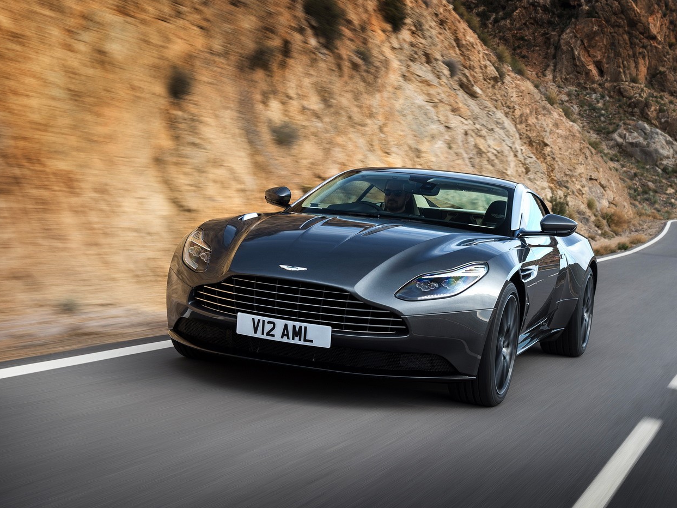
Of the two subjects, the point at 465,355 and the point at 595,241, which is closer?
the point at 465,355

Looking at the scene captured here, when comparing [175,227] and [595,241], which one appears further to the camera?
[595,241]

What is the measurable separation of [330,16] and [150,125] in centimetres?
769

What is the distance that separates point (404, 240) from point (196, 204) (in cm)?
768

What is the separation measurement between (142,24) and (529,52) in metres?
61.5

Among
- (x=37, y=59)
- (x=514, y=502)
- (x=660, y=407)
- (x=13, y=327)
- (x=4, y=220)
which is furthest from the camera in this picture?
(x=37, y=59)

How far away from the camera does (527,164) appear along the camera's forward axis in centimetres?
2628

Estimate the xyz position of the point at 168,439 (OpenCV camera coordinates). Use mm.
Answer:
(-799, 869, 4154)

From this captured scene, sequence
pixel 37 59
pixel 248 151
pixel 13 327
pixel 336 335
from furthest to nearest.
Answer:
1. pixel 248 151
2. pixel 37 59
3. pixel 13 327
4. pixel 336 335

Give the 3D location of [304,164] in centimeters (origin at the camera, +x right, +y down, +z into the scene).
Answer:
(-62, -161, 1603)

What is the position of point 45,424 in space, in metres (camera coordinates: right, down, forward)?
(-1.40, 0.81, 4.21)

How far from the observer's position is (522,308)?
5760 millimetres

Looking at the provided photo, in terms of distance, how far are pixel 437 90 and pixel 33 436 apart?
65.3 ft

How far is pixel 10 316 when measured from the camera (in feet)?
24.2

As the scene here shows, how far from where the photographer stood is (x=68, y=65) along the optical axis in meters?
11.6

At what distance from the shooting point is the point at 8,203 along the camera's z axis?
934cm

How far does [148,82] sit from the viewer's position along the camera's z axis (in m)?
13.1

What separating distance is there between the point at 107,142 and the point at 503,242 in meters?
7.40

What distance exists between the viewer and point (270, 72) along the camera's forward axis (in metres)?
16.5

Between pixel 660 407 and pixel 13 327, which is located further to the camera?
pixel 13 327

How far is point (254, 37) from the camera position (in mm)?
16341

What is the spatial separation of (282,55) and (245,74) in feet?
5.08

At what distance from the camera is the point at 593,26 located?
70.7 meters
